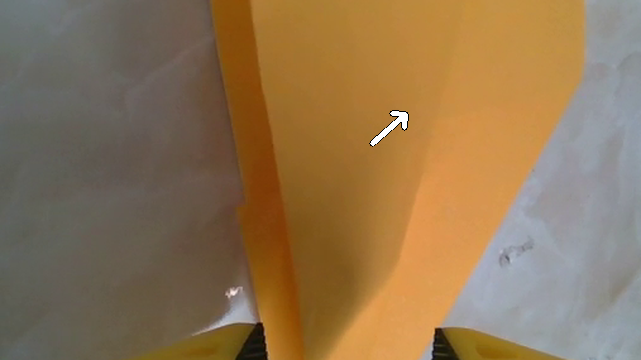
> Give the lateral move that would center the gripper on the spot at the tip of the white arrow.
0.012 metres right
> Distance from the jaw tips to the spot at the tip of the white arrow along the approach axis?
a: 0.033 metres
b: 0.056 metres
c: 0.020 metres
a
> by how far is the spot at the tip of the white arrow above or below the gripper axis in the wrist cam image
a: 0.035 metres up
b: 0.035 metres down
a
